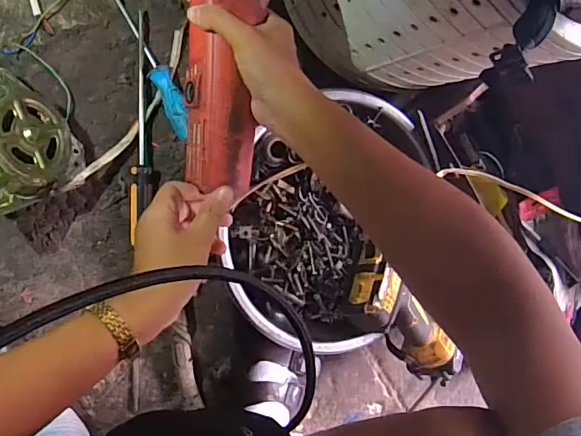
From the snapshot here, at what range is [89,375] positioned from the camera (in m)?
0.330

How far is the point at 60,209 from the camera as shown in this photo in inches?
21.61

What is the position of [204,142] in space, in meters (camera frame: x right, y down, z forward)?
(-0.070, -0.062, 0.419)

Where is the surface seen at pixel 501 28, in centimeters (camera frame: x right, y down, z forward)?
(18.7, -15.4, 39.0)

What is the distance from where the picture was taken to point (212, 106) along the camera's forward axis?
0.412 m

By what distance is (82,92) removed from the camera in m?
0.554

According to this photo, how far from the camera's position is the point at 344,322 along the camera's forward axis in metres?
0.578

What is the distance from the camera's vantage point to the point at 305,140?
38.9cm

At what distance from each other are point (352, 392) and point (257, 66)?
1.683 ft

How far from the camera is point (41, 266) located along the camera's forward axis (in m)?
0.535

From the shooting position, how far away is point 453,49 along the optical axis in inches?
18.26

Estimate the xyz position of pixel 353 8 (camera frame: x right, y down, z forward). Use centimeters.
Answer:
(7.5, -21.0, 49.8)

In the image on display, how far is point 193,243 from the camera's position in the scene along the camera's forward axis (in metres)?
0.401
